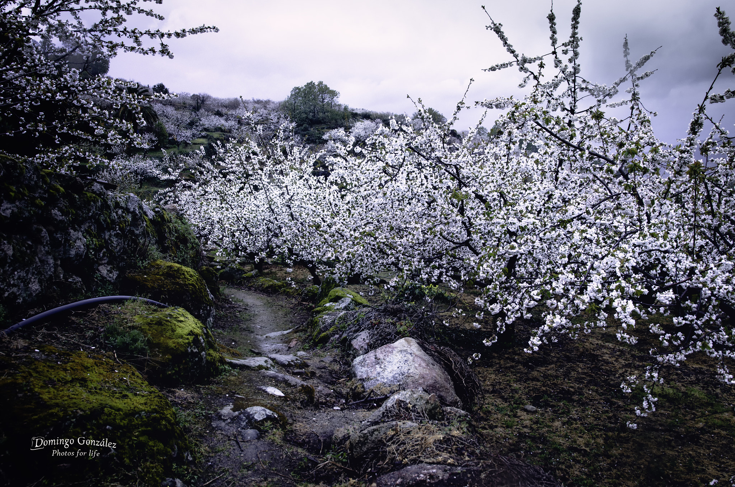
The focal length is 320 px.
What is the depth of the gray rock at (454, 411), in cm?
407.2
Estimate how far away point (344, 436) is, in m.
3.449
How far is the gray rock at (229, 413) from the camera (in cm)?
358.4
